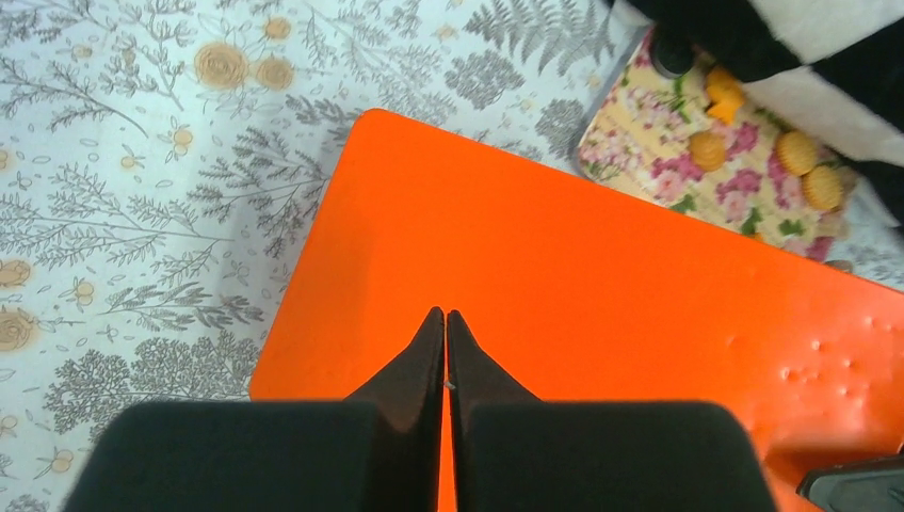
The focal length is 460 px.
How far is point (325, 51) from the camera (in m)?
0.384
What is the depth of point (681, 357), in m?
0.219
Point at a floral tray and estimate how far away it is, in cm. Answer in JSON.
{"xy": [745, 197], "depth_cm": 47.9}
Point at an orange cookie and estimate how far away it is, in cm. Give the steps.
Pixel: (705, 144)
Opposite edges: (703, 131), (711, 171)
Size in the image = sqrt((711 - 703)^2 + (171 - 131)^2) = 41 px
Actual size ≈ 4.1 cm
Depth = focal length * actual size / size in the image = 460 * 4.1 / 41 = 46.0 cm
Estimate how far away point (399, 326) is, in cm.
21.5
